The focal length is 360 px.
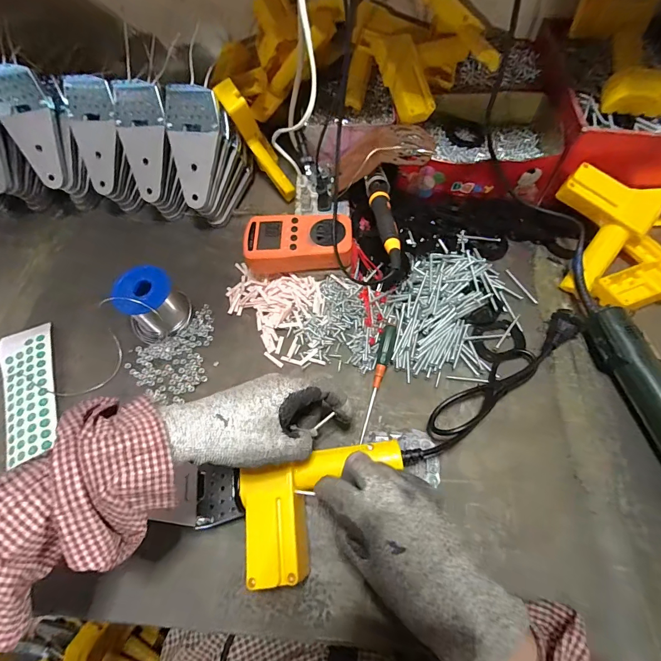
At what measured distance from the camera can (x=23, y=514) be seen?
0.21 metres

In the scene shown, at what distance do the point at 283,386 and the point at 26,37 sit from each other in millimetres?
704

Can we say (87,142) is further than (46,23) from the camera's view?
No

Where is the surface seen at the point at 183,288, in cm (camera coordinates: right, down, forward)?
(-18.9, -5.4, 46.6)

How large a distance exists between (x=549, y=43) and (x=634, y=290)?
380 millimetres

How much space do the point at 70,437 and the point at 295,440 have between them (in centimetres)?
15.2

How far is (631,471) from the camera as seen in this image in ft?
1.15

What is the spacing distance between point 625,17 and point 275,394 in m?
0.67

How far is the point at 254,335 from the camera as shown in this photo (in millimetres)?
442

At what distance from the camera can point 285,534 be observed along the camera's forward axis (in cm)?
29.9

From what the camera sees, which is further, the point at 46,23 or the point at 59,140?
the point at 46,23

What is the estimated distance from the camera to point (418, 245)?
0.45 m

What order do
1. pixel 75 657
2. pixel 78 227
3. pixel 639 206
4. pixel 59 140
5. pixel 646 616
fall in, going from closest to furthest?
pixel 646 616 → pixel 639 206 → pixel 59 140 → pixel 78 227 → pixel 75 657

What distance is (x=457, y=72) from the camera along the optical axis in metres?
0.54

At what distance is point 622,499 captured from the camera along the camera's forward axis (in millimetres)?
344

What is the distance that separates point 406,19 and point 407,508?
649 mm

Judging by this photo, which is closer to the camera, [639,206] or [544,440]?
[544,440]

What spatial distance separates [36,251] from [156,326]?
9.83 inches

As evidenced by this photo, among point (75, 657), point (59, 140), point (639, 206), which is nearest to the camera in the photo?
point (639, 206)

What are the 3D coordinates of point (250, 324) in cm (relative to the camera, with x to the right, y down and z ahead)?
(-10.0, -0.8, 45.0)

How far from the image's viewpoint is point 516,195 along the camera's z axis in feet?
1.57

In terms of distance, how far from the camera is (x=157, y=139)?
0.47 metres

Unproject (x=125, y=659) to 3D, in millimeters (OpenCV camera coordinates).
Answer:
(-431, 691, 760)
